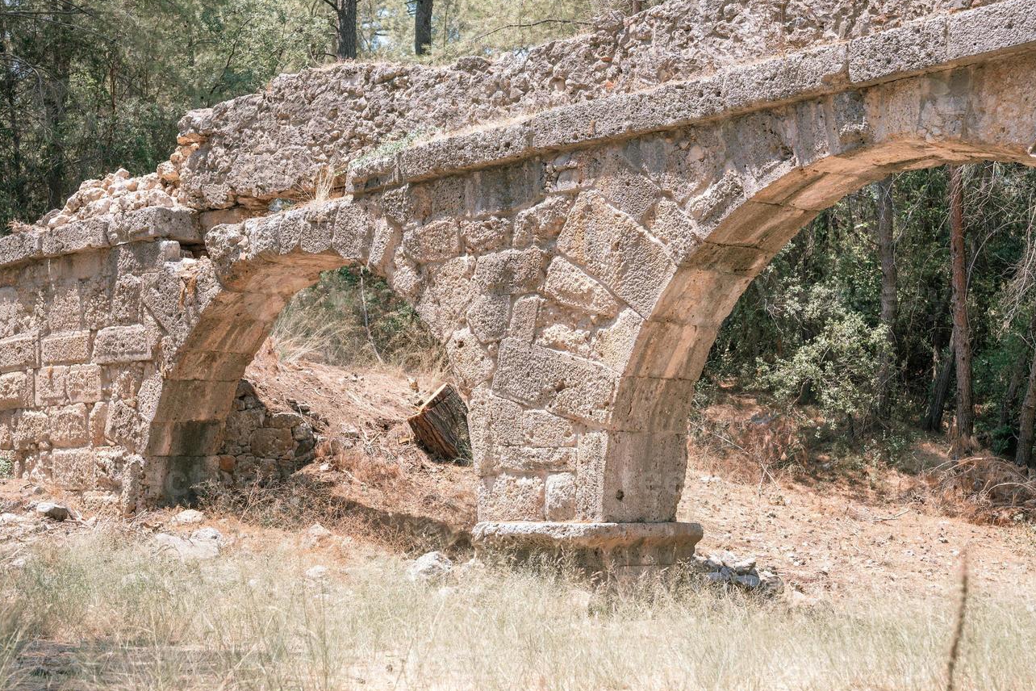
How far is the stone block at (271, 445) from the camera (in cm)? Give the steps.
Edge pixels: (249, 443), (293, 443)
Real span ≈ 38.1 cm
Span in the image = 293 - 249 = 44 px
Focal length ≈ 1140 px
Distance = focal length · real span / span in the image = 1140 · 38.1 / 44 = 987.1 cm
